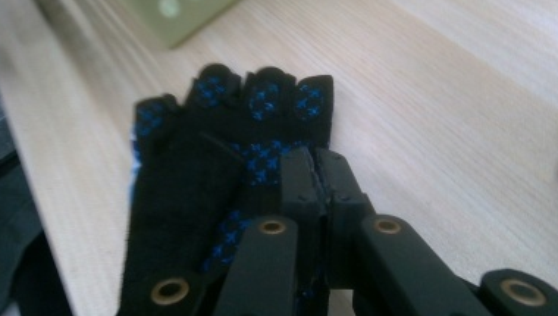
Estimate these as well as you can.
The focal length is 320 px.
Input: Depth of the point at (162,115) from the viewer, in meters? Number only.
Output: 0.127
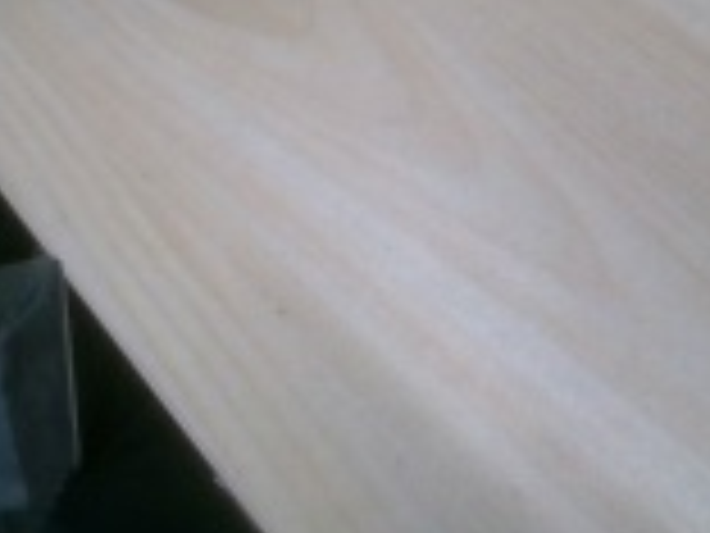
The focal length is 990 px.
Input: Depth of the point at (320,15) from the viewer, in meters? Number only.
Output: 0.191
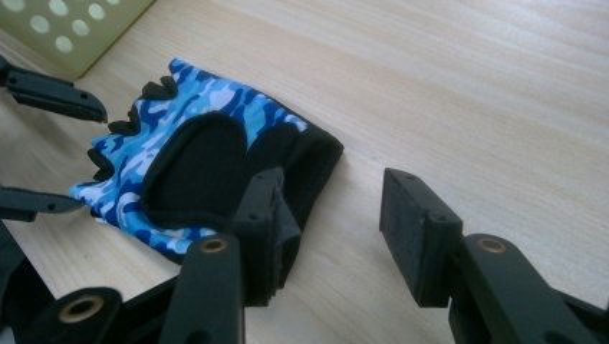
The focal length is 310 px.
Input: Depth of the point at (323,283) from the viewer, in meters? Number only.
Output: 0.127
